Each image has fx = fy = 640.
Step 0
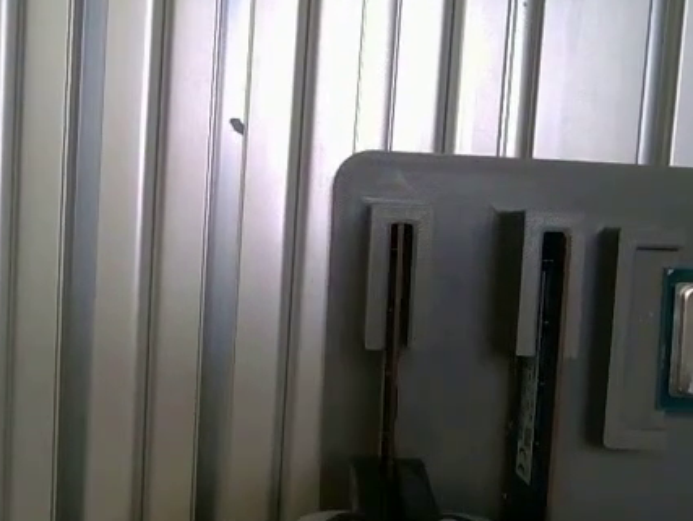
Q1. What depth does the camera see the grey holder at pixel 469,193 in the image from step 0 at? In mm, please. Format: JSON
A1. {"answer_mm": 170}

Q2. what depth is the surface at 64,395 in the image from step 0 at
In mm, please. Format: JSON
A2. {"answer_mm": 175}

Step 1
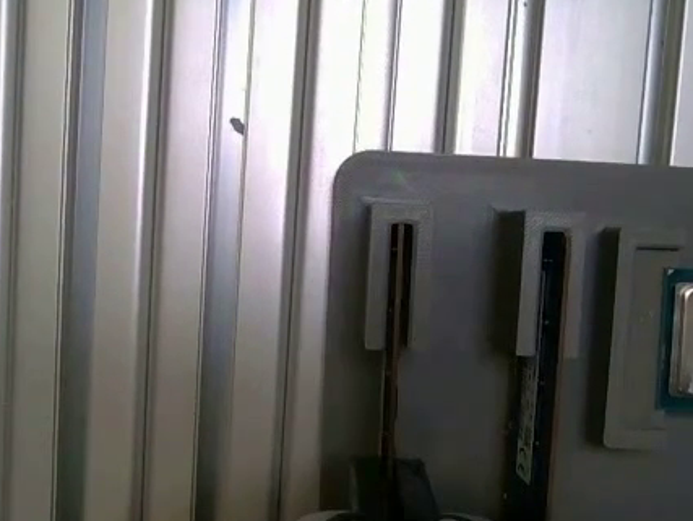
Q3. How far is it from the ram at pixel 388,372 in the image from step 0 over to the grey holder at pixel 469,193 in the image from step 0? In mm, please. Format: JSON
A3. {"answer_mm": 52}

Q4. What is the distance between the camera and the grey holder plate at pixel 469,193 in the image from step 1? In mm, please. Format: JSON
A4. {"answer_mm": 170}

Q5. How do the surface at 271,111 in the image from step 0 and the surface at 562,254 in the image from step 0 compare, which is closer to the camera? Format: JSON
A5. {"answer": "surface at 562,254 in the image from step 0"}

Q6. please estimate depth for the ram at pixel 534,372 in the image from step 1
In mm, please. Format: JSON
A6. {"answer_mm": 161}

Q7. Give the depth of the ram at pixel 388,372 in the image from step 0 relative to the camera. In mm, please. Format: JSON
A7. {"answer_mm": 170}

